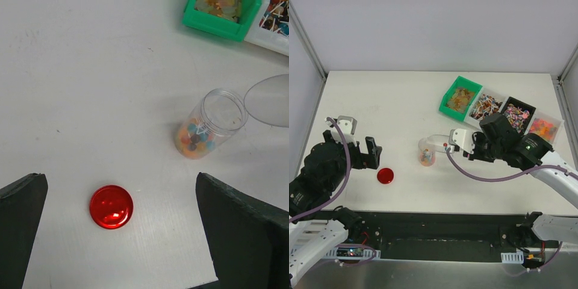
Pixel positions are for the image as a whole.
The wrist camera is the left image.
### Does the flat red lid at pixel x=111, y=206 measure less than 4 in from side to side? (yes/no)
yes

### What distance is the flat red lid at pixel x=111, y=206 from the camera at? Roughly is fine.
39 cm

